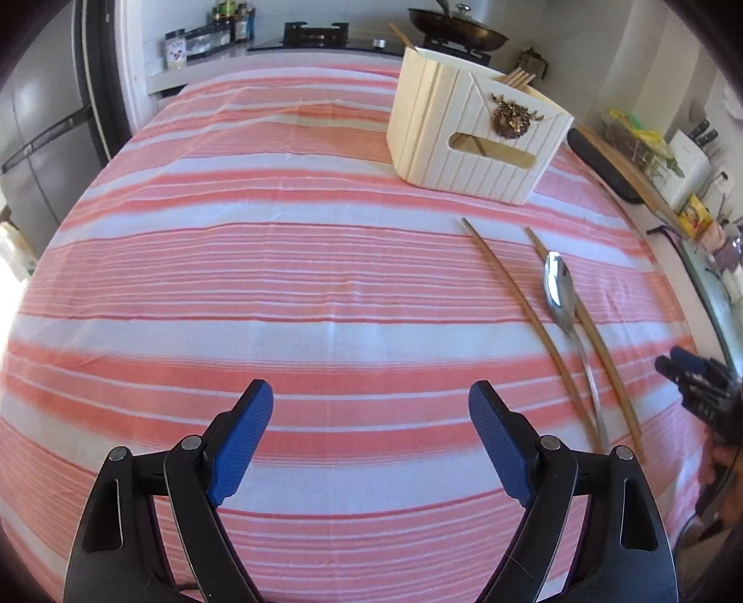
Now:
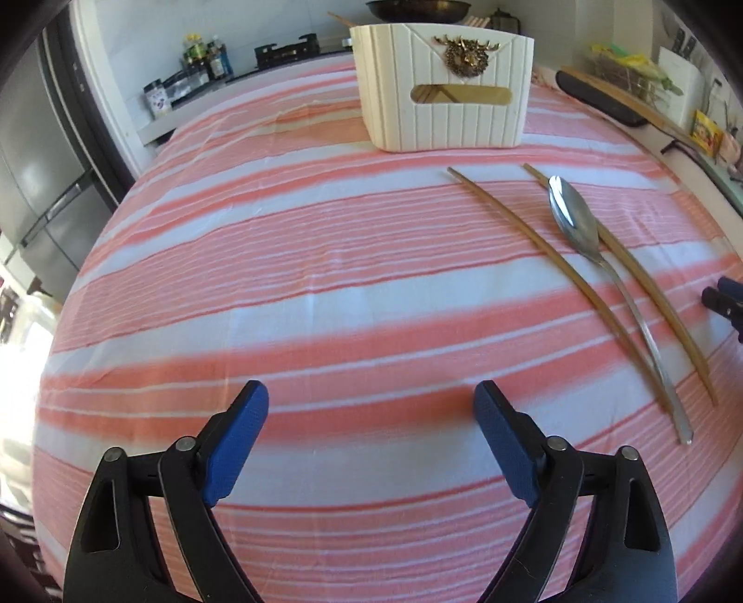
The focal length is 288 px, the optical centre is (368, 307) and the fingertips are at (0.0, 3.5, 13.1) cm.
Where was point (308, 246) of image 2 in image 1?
[329, 270]
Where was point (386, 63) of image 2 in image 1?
[438, 105]
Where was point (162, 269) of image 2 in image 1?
[166, 252]
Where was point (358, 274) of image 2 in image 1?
[376, 311]
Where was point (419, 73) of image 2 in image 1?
[464, 122]
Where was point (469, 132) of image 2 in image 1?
[486, 184]
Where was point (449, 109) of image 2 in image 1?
[477, 160]
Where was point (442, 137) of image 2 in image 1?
[461, 183]
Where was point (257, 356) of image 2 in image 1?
[278, 375]
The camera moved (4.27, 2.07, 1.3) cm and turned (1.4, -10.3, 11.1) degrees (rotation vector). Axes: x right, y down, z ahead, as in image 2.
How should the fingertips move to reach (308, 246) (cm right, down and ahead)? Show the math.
Same point in image 1: (329, 270)
Lens distortion: small
With the camera's turn undone = (329, 270) rotated by (-1.4, 10.3, -11.1) degrees = (375, 281)
Shift in x = 375 - 308 = 67 px
Pixels from centre = 375 - 368 = 7 px
Depth = (focal length * move right - pixels from centre * move ahead) / shift = (288 * 4.27 - 7 * 1.3) / 67 = (1229.76 - 9.1) / 67 = 1220.66 / 67 = 18.2 cm
Right of the camera ≈ -4.0 cm
Down from the camera ≈ -3.9 cm
Offset = (right, down, depth) - fingertips = (-4.0, -3.9, 18.2) - (0.0, 3.5, 13.1) = (-4.0, -7.4, 5.1) cm
Between the fingers? no
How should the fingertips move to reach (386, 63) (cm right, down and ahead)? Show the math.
Same point in image 1: (438, 105)
Lens distortion: significant, but it mostly cancels in the depth
With the camera's turn undone = (438, 105) rotated by (-1.4, 10.3, -11.1) degrees = (452, 91)
Shift in x = 452 - 386 = 66 px
Pixels from centre = 452 - 368 = 84 px
Depth = (focal length * move right - pixels from centre * move ahead) / shift = (288 * 4.27 - 84 * 1.3) / 66 = (1229.76 - 109.2) / 66 = 1120.56 / 66 = 17.0 cm
Right of the camera ≈ 1.4 cm
Down from the camera ≈ -19.7 cm
Offset = (right, down, depth) - fingertips = (1.4, -19.7, 17.0) - (0.0, 3.5, 13.1) = (1.4, -23.2, 3.9) cm
Between the fingers? no
